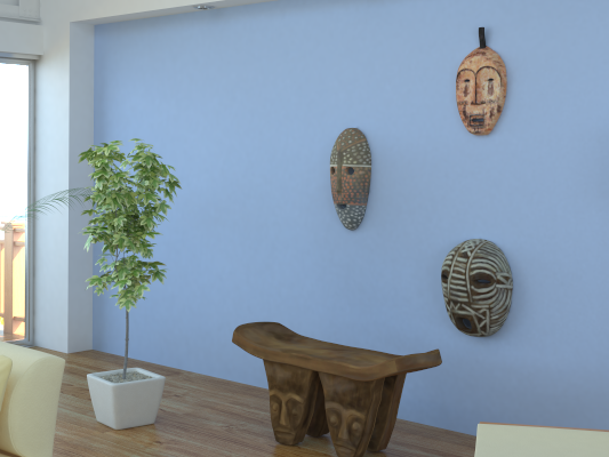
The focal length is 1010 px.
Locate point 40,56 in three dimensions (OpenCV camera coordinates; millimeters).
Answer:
(-1808, -1177, 6844)

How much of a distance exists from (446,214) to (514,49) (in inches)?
33.8

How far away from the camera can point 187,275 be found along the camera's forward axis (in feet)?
20.5

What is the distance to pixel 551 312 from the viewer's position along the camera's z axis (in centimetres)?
462

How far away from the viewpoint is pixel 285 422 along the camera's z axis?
4702mm

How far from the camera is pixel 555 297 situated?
4596mm

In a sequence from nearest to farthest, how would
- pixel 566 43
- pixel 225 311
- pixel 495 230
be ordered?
1. pixel 566 43
2. pixel 495 230
3. pixel 225 311

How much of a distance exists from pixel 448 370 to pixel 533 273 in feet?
2.24

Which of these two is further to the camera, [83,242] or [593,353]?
[83,242]

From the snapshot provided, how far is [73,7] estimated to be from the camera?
657 cm

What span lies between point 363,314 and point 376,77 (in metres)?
1.24

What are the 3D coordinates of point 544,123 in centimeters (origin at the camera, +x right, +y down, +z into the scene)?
(108, -47, 458)

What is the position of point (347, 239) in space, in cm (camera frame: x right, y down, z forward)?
(23, 6, 538)

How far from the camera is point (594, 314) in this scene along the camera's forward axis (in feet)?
14.7

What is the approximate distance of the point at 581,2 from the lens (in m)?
4.43

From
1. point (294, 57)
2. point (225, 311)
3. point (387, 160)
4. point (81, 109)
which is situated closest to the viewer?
point (387, 160)

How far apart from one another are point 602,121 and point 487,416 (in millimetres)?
1491

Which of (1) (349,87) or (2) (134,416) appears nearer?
(2) (134,416)

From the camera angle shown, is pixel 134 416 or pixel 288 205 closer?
pixel 134 416

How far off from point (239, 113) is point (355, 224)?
3.53 ft

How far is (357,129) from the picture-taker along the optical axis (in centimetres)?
528

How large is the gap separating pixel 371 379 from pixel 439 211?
104cm

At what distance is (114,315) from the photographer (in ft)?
22.1
